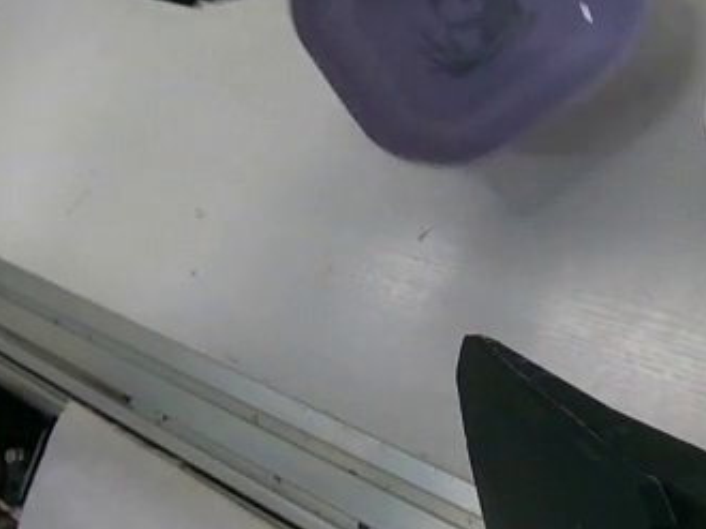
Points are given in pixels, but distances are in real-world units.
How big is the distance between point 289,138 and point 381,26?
12.3 cm

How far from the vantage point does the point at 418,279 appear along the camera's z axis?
1.484ft

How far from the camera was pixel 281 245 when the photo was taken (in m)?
0.503

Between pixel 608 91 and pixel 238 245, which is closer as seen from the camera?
pixel 608 91

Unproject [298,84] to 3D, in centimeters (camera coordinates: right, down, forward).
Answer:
(-3.5, -11.3, 52.6)

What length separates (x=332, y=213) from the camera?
49.0 centimetres

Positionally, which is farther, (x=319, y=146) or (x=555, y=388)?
(x=319, y=146)

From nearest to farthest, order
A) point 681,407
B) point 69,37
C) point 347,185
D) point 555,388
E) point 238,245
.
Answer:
point 555,388 → point 681,407 → point 347,185 → point 238,245 → point 69,37

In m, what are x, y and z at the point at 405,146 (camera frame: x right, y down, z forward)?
(0.024, -0.055, 0.401)

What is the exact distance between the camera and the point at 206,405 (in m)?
0.510

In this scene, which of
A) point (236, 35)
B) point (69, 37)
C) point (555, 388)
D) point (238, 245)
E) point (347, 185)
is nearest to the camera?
point (555, 388)

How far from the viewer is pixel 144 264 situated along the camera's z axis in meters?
0.560

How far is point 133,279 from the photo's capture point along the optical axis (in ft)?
1.844

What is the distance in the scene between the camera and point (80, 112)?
63.6 cm

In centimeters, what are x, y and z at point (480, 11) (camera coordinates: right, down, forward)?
(6.1, -12.4, 41.9)

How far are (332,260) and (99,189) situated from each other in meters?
0.219

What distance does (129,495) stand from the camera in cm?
50.8

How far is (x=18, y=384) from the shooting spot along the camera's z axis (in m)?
0.584

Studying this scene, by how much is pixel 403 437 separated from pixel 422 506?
34 mm

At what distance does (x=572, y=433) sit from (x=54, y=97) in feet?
2.090

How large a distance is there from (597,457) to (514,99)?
1.088 feet

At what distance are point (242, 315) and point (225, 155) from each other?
11.0 cm

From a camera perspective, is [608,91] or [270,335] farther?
[270,335]
